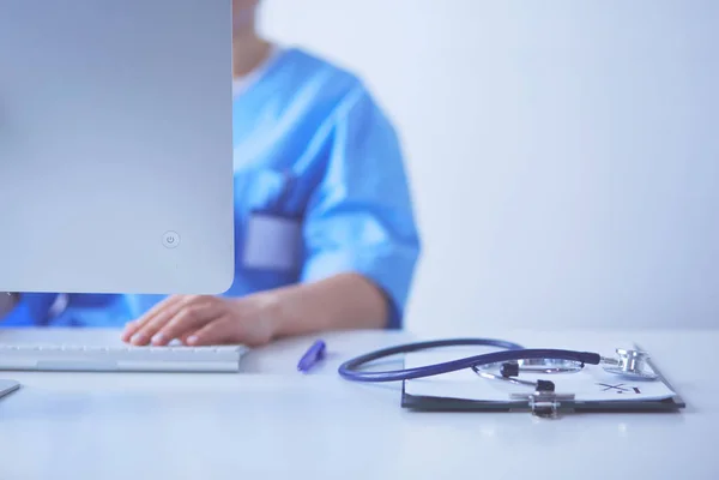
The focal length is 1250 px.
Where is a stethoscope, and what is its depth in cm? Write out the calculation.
Position in the image: (501, 363)
Opposite edges: (340, 365), (645, 363)
Size in pixels = sqrt((645 - 340)**2 + (365 - 363)**2) = 305 px
True size ~ 25.8 cm
Distance = focal length * true size / size in pixels = 1250 * 25.8 / 305 = 105.7 cm
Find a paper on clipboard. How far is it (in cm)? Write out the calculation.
Position in the image: (503, 390)
Opposite edges: (408, 381), (674, 393)
Size in pixels = sqrt((674 - 408)**2 + (393 - 381)**2) = 266 px
True size ~ 22.0 cm
Distance = focal length * true size / size in pixels = 1250 * 22.0 / 266 = 103.4 cm
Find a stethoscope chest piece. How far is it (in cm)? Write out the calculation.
Position in the image: (629, 365)
Opposite edges: (603, 359), (656, 375)
Size in pixels = sqrt((656 - 603)**2 + (375 - 359)**2) = 55 px
True size ~ 4.7 cm
Distance = focal length * true size / size in pixels = 1250 * 4.7 / 55 = 106.8 cm
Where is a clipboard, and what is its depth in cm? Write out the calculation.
Position in the image: (543, 401)
Opposite edges: (402, 403), (682, 399)
Size in pixels = sqrt((682 - 402)**2 + (403 - 399)**2) = 280 px
True size ~ 22.2 cm
Distance = focal length * true size / size in pixels = 1250 * 22.2 / 280 = 99.1 cm
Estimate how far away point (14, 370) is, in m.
1.182
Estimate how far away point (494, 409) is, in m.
0.997
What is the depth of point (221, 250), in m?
1.090
